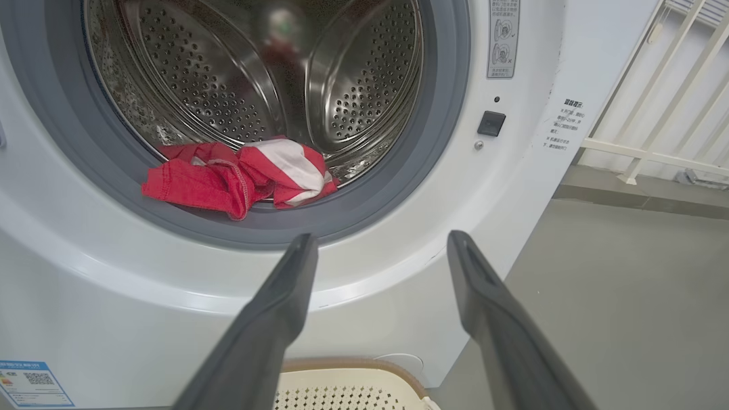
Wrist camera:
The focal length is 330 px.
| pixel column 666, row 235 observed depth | 128.1 cm |
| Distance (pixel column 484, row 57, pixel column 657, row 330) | 96.8 cm |
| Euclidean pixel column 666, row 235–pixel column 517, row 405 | 174.1 cm |
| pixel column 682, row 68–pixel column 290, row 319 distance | 195.5 cm |
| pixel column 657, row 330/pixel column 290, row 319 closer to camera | pixel column 290, row 319 |
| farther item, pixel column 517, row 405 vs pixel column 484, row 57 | pixel column 484, row 57 |
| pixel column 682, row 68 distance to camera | 131.2 cm |
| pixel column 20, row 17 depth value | 21.5 cm |
